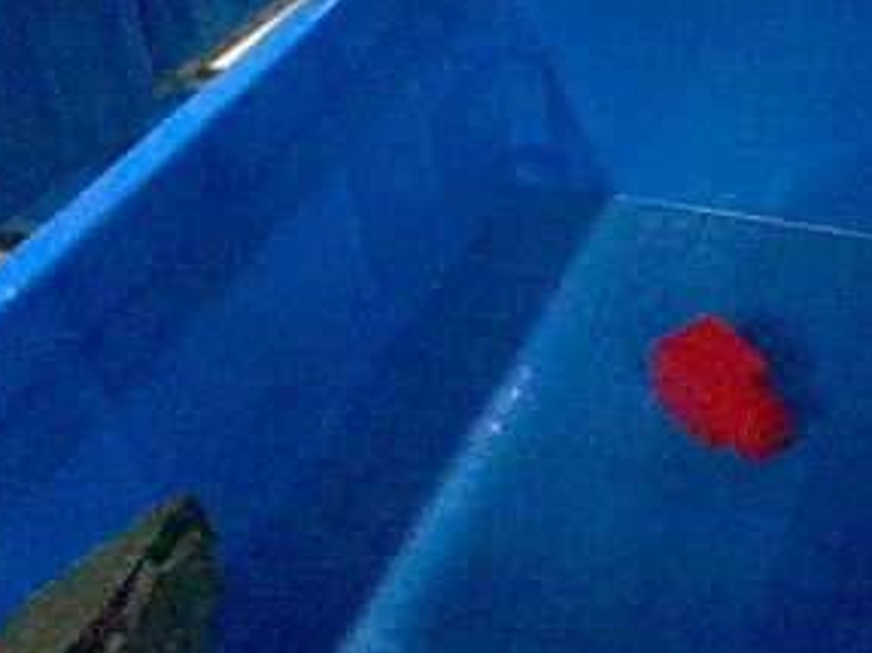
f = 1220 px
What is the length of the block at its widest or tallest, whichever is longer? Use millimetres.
64 mm
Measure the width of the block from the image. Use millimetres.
44 mm
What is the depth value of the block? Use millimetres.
473 mm
